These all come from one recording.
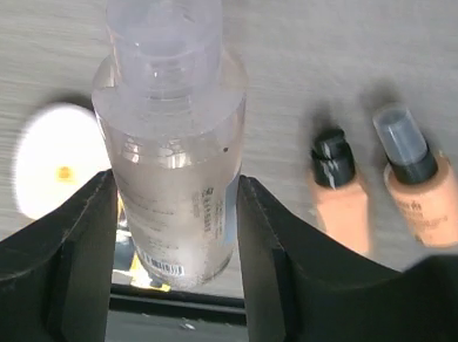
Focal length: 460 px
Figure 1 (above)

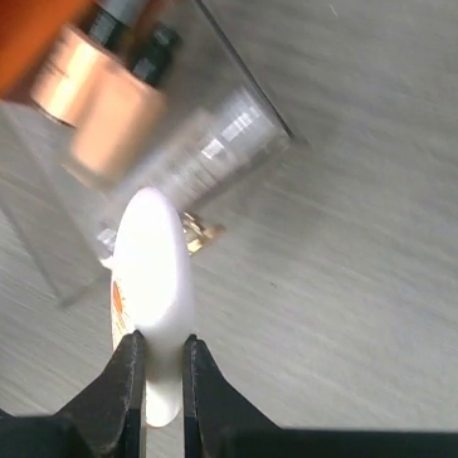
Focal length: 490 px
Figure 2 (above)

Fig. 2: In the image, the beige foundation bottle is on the left.
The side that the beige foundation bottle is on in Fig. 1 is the right.
